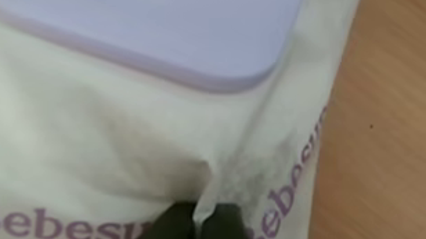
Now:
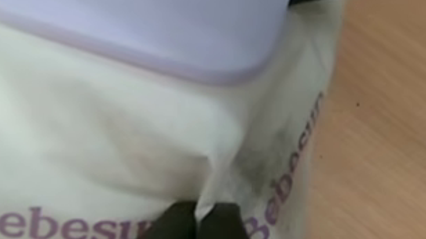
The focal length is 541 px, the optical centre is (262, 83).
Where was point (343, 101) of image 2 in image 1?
[355, 122]
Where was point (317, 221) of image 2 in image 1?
out of view
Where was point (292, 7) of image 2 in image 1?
moved
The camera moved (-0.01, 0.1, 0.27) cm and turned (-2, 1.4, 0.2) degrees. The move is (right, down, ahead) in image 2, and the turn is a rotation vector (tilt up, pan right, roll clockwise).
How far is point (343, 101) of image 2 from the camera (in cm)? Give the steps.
In image 1: (355, 122)
Lens distortion: small
Corrected for the turn = (355, 122) rotated by (2, -1.4, -0.2) degrees = (341, 103)
Disparity in x = 341 − 343 = -2 px, too small to triangulate
Depth by eye ≈ 23.9 cm
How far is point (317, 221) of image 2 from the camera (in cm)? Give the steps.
In image 1: out of view, so can't triangulate
Depth by eye ≈ 20.1 cm
